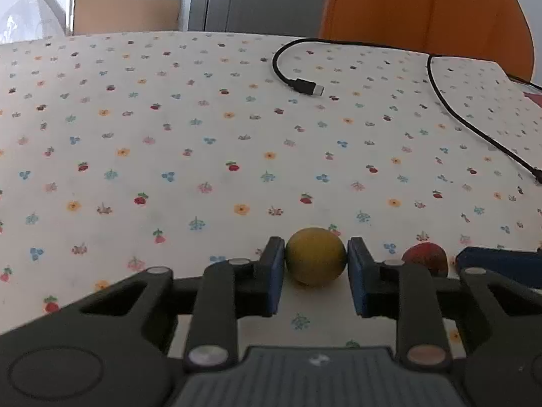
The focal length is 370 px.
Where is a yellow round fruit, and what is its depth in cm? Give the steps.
Position in the image: (315, 252)
Opposite edges: (315, 227), (315, 286)
Size in pixels = 286 - 227 = 59 px
True size ≈ 2.5 cm
Depth = focal length × true size / size in pixels = 370 × 2.5 / 59 = 15.7 cm
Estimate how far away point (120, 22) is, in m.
1.207
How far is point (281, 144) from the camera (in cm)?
23.1
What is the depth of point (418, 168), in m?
0.248
